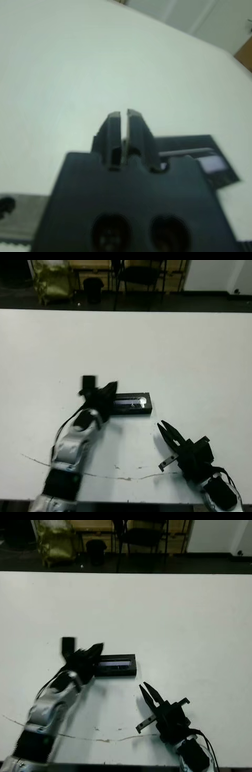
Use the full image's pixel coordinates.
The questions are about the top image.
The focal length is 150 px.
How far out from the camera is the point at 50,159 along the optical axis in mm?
99

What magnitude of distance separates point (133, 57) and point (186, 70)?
14.3 cm

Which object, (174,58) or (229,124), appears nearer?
(229,124)

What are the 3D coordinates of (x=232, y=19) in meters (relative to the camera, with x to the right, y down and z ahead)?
(1.347, -1.349, 1.947)

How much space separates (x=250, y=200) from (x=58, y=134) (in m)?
0.220

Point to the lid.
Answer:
(203, 160)

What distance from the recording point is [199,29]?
238.1cm

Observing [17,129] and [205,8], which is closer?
[17,129]

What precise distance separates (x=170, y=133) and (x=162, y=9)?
8.591 ft

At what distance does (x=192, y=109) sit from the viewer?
236mm

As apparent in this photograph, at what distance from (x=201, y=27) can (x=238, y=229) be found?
9.512 feet

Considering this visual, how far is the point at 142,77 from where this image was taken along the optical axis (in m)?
0.217

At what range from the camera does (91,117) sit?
13.5 cm

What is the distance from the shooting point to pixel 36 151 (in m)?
0.098

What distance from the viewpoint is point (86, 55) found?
18.5 centimetres

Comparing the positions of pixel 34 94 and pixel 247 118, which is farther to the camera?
pixel 247 118

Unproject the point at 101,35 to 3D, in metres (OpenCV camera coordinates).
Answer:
(-0.037, -0.137, 0.234)

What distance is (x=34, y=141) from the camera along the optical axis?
10.0 centimetres
